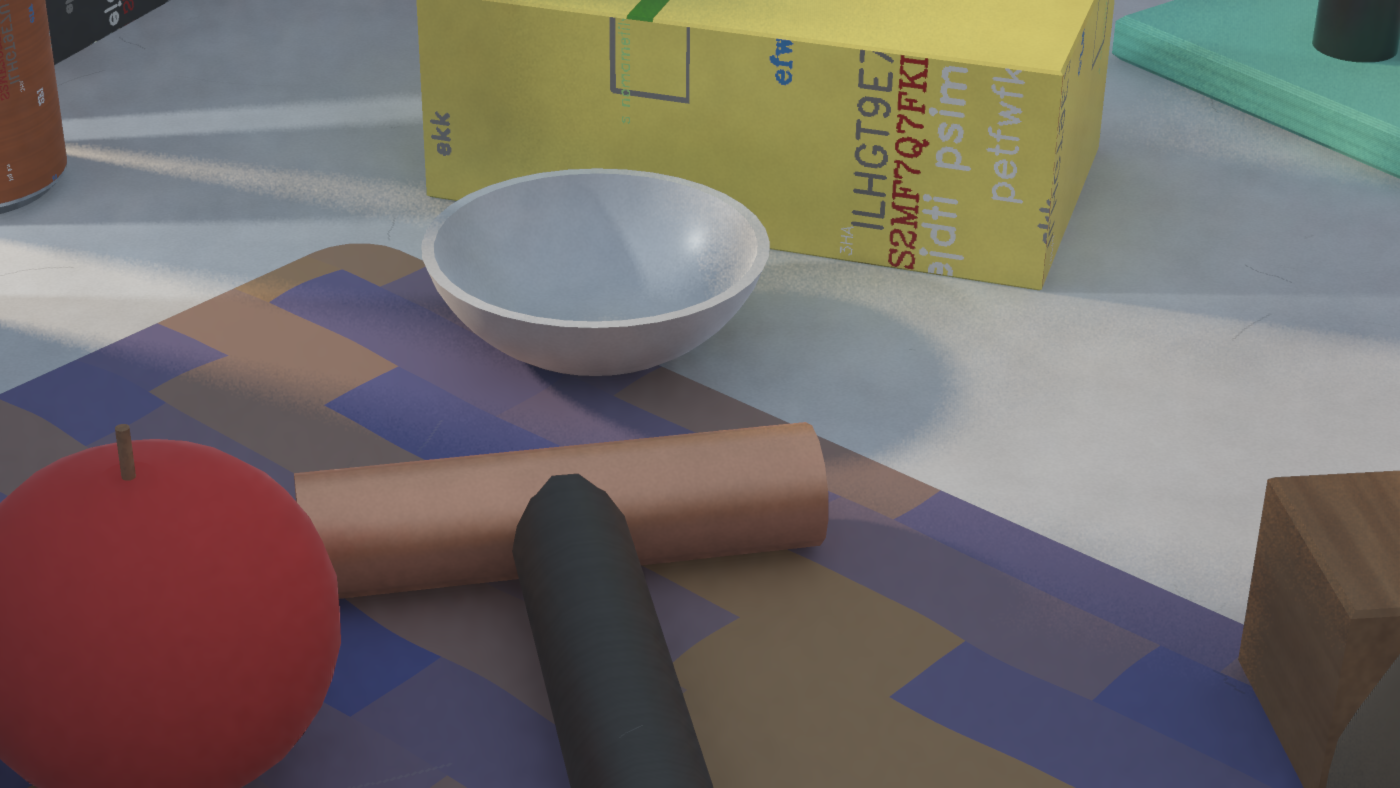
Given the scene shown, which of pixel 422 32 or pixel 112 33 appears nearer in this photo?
pixel 422 32

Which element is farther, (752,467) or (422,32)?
(422,32)

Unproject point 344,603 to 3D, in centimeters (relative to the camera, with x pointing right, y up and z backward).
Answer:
(-7.4, -4.4, -48.9)

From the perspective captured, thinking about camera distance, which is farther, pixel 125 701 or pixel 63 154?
pixel 63 154

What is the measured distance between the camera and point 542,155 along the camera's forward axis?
63.9 centimetres

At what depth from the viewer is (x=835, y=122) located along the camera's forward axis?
1.991ft

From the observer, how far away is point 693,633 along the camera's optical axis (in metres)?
0.48

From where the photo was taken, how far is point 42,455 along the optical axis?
53.7 centimetres

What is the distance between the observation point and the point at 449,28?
628 millimetres

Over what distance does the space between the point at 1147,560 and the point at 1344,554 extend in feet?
0.27

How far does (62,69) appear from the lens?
732 millimetres

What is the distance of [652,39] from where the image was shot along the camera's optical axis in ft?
2.00

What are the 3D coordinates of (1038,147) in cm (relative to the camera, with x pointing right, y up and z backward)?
(8.6, 6.3, -59.3)

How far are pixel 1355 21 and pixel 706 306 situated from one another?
0.27 metres

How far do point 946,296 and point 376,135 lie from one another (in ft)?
0.61

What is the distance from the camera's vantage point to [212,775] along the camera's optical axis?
1.343ft

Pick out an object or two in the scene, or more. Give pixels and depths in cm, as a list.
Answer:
- hammer (582, 562): 45.9 cm

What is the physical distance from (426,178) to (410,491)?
19.2 centimetres
